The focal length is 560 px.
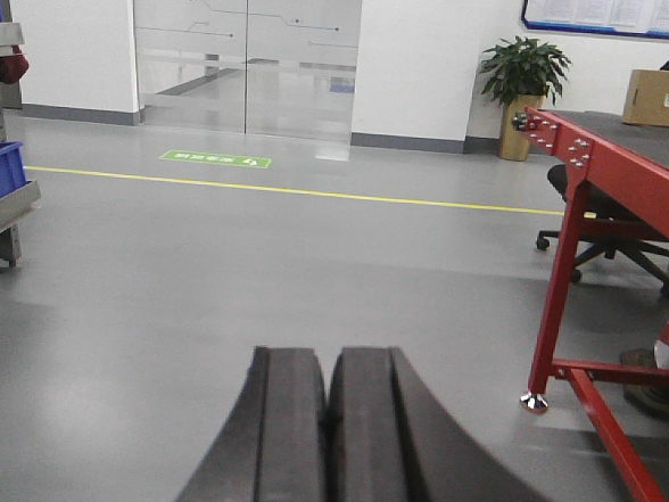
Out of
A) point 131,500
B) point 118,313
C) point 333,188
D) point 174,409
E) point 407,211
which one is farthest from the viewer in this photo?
point 333,188

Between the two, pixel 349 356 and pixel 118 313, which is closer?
pixel 349 356

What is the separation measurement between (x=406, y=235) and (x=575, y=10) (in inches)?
114.28

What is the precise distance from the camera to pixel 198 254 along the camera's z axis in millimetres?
2405

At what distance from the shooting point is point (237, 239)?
8.507 ft

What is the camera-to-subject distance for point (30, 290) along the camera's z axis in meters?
2.015

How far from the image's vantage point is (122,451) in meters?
1.353

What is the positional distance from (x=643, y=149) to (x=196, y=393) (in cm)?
128.3

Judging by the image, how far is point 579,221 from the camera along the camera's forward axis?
1434mm

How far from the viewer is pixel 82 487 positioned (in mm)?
1245

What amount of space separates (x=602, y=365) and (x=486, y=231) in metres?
1.393

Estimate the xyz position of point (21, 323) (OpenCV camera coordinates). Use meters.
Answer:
(-1.014, 0.235, 1.813)

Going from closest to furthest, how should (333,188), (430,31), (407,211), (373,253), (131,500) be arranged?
1. (131,500)
2. (373,253)
3. (407,211)
4. (333,188)
5. (430,31)

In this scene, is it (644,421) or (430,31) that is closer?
(644,421)

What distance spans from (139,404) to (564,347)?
4.477 feet

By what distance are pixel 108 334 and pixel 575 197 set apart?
1441 millimetres

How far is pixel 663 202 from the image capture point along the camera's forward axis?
104.0 centimetres

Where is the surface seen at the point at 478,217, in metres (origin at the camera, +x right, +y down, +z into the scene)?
(0.804, -0.186, 3.125)

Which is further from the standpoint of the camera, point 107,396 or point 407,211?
point 407,211

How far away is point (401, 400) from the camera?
0.094 meters

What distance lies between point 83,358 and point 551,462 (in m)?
1.324

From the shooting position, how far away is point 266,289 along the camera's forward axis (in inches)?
84.69

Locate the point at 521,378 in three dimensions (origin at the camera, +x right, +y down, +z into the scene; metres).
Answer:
(0.573, 0.390, 1.737)
